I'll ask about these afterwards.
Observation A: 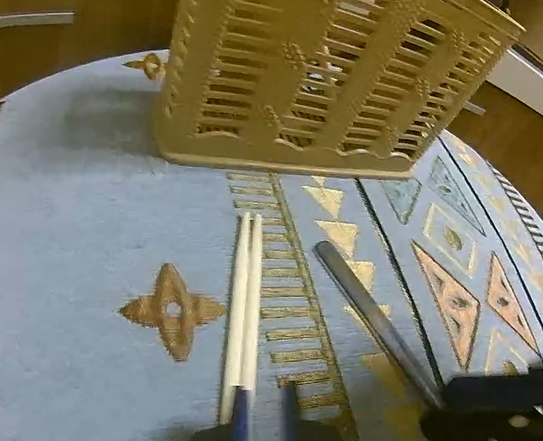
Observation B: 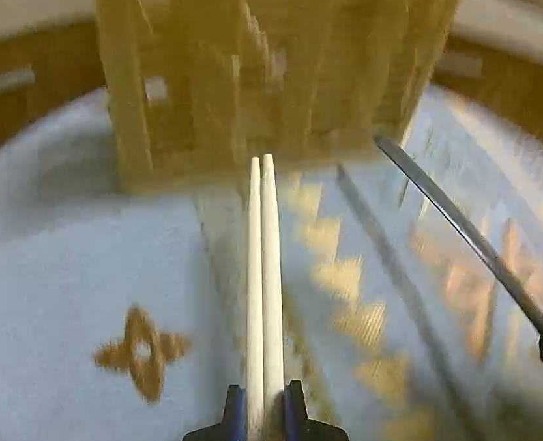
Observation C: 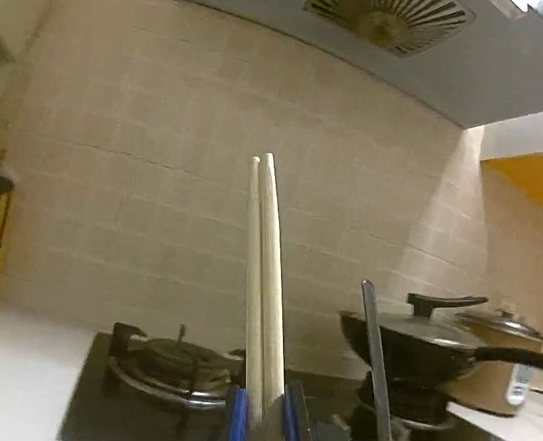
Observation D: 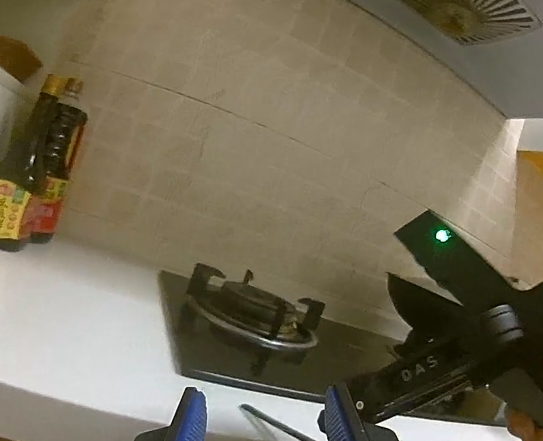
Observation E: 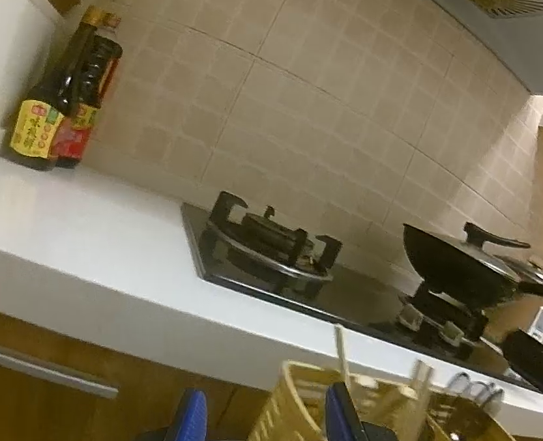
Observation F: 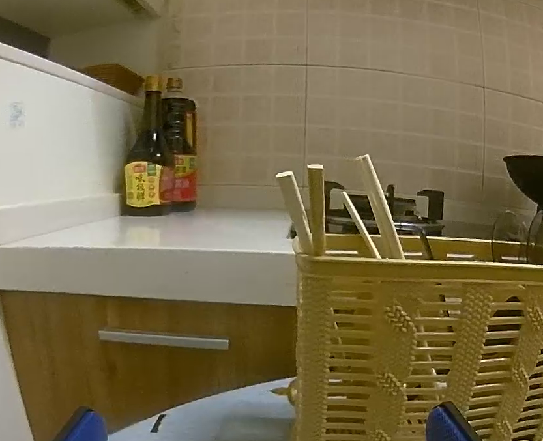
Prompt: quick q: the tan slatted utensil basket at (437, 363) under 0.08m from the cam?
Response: No.

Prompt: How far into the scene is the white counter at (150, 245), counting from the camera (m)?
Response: 0.383m from the camera.

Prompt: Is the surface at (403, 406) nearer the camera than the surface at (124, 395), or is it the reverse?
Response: Pretty sure it's the surface at (403, 406).

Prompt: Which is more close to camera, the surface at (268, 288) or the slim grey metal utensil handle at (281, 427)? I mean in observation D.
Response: The nearer one is the slim grey metal utensil handle at (281, 427).

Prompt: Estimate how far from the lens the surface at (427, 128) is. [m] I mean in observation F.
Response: Its depth is about 0.915m.

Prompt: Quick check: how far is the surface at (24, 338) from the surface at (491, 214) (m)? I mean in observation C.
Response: About 1.255m.

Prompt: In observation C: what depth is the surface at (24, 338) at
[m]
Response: The depth is 0.521m.

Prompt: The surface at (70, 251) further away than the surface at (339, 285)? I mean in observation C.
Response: No.

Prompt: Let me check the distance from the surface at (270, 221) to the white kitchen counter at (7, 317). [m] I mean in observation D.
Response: About 0.645m.

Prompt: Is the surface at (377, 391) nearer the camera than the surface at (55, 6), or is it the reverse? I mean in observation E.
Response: The surface at (377, 391) is nearer the lens.

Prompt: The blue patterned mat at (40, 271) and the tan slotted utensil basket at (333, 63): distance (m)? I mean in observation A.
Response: About 0.171m, straight-line.

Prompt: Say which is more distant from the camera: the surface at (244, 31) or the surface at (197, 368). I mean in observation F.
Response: The surface at (244, 31), it's more distant.

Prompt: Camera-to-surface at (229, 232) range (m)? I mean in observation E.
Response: It's 0.615m away.

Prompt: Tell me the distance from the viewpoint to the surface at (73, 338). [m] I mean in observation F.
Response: Somewhere near 0.401m.

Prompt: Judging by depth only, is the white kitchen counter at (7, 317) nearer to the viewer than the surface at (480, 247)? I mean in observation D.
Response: Yes.

